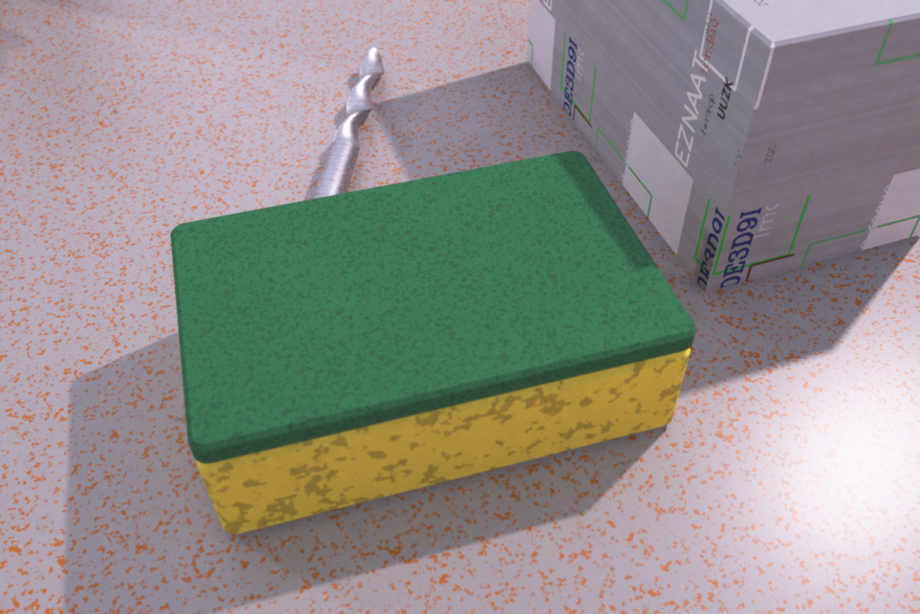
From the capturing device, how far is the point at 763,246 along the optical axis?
0.752 ft

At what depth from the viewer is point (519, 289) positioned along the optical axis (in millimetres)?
190

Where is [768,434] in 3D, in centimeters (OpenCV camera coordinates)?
(7.2, 3.0, 20.3)

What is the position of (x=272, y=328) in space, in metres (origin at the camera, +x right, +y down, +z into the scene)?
(-0.039, 0.004, 0.183)

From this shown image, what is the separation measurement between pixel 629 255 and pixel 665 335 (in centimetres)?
2.5

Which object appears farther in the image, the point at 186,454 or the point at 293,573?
the point at 186,454

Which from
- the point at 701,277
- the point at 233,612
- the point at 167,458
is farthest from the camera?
the point at 701,277

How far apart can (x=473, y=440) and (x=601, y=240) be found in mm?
55

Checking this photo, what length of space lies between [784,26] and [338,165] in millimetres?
132

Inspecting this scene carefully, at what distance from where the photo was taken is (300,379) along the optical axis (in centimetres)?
17.3

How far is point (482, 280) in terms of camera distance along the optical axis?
0.19 metres

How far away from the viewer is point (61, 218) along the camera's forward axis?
261 mm

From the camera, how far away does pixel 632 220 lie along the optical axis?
0.26m

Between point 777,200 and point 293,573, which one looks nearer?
point 293,573

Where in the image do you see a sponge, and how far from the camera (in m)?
(417, 336), 0.181 m

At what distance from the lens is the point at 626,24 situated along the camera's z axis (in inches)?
9.46

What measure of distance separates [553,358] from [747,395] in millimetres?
63

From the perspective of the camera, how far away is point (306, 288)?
0.19 meters
